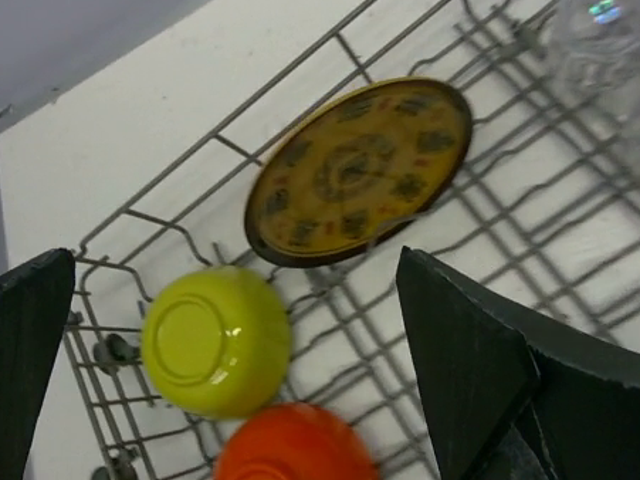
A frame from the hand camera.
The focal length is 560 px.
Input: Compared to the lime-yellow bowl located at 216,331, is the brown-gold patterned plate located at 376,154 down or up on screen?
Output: up
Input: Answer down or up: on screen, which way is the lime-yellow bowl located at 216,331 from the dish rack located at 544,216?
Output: down
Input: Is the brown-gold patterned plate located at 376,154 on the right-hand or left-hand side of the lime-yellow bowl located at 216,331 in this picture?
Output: right
